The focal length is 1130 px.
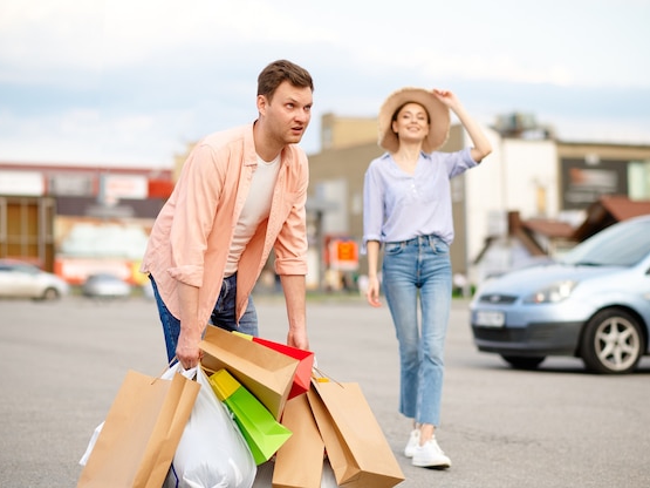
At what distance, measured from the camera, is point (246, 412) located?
430 centimetres

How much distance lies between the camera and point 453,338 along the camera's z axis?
18957 mm

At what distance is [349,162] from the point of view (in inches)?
3024

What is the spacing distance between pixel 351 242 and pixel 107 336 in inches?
1744

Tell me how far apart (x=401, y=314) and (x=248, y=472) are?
2.62 m

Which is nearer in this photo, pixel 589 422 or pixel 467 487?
pixel 467 487

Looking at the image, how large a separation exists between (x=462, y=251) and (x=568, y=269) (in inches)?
2076

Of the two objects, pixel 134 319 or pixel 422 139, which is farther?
pixel 134 319

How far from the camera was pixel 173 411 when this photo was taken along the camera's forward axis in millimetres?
4265

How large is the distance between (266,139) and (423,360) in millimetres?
2292

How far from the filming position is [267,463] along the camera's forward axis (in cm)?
444

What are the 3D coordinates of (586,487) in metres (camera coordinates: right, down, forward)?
(1.32, 1.23, 5.70)

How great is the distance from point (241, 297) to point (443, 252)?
2.11m

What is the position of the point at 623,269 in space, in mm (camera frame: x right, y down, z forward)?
(3216, 271, 12107)

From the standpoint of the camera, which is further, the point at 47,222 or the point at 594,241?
the point at 47,222

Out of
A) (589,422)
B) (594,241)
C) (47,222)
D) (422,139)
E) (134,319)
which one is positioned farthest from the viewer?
(47,222)

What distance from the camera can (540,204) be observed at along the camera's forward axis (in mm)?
66928

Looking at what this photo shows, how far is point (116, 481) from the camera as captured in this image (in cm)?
425

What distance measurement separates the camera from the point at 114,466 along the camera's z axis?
4.30m

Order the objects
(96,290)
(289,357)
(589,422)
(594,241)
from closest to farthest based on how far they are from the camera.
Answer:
(289,357) < (589,422) < (594,241) < (96,290)

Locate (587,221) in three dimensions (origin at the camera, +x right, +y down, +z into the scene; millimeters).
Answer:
(10827, -943, 46408)

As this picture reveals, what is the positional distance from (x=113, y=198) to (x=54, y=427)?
6497 centimetres

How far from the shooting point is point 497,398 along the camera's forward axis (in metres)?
9.64
